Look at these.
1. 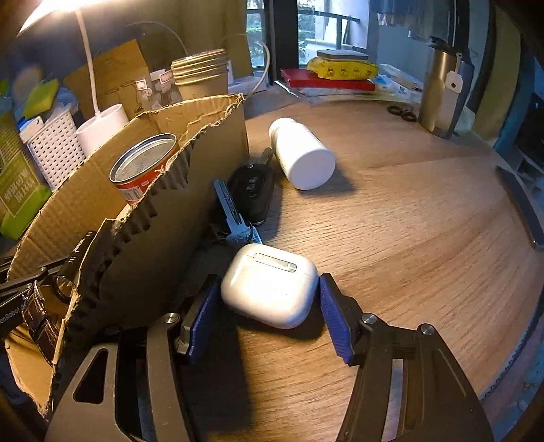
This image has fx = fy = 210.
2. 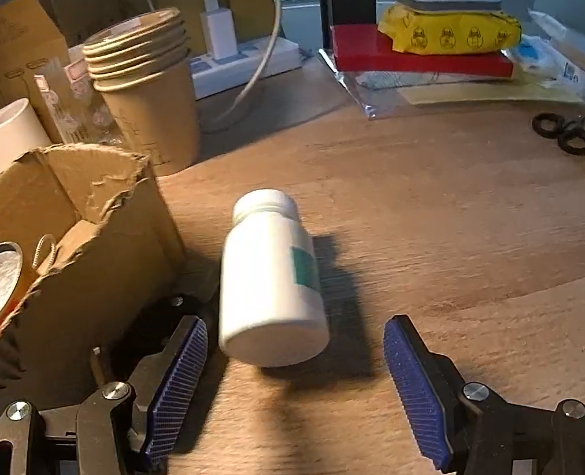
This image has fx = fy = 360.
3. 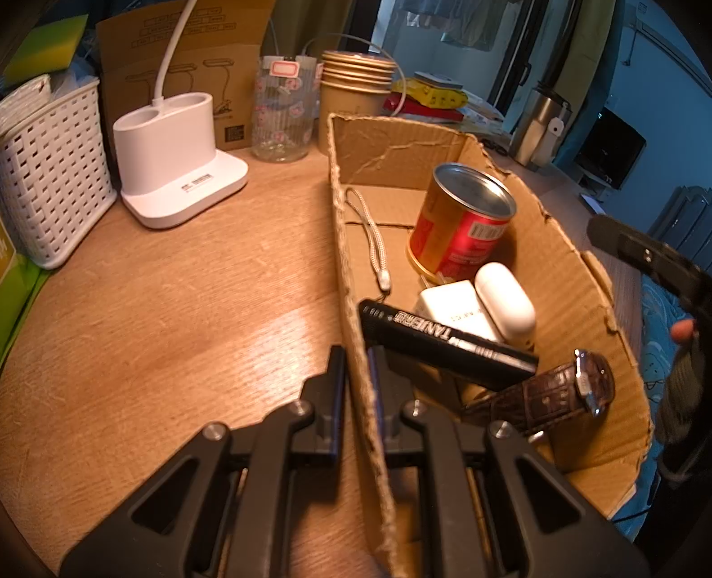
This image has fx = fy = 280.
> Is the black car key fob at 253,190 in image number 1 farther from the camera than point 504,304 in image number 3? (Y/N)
Y
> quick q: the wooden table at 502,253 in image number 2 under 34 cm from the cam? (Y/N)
Y
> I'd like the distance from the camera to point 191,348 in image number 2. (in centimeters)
10.0 cm
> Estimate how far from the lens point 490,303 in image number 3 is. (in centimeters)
12.9 cm
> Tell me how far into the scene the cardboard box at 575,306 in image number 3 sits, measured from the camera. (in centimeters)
11.3 cm
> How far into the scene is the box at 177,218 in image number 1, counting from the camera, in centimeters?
10.9 cm
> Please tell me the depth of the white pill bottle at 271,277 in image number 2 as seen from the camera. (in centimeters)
13.3 cm
